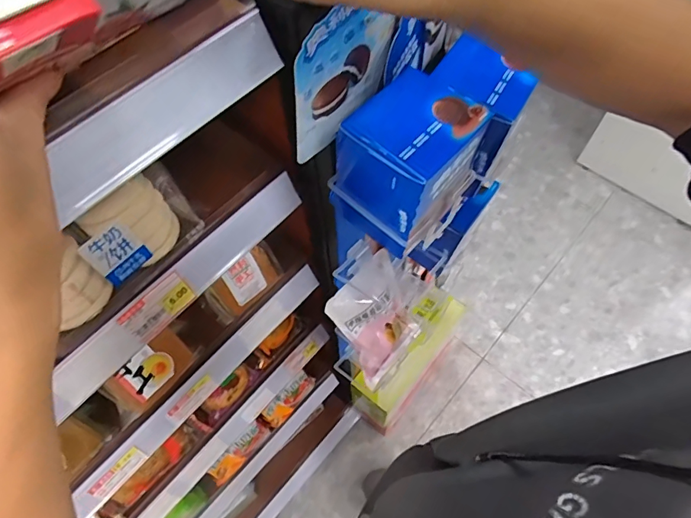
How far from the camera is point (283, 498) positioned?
4.386 ft

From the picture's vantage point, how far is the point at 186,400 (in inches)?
22.70

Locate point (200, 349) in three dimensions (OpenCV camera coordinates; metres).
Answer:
(-0.183, 0.114, 0.580)

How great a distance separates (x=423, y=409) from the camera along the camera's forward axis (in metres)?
1.456

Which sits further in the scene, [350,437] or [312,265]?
[350,437]

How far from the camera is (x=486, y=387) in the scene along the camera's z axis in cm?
153.6

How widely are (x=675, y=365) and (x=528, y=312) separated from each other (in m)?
1.457

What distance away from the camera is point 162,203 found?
0.395 meters

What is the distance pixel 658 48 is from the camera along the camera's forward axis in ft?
0.933

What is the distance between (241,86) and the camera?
353 millimetres

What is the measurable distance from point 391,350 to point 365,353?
0.178 ft

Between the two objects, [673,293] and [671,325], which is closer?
[671,325]

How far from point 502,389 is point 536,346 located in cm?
20.6

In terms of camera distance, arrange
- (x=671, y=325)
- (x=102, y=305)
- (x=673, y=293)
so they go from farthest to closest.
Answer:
(x=673, y=293) → (x=671, y=325) → (x=102, y=305)

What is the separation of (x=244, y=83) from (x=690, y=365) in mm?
350

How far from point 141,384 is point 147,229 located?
0.221 m

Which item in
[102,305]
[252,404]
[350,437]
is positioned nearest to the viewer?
[102,305]

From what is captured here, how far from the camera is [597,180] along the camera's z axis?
199.1 cm

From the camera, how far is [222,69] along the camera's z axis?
34.4cm

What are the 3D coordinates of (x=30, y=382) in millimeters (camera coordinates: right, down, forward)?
(-140, 55, 204)

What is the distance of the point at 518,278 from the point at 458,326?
325 millimetres

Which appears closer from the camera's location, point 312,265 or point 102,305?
point 102,305

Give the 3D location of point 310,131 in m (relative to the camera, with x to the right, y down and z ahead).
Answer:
(-0.026, -0.096, 0.345)
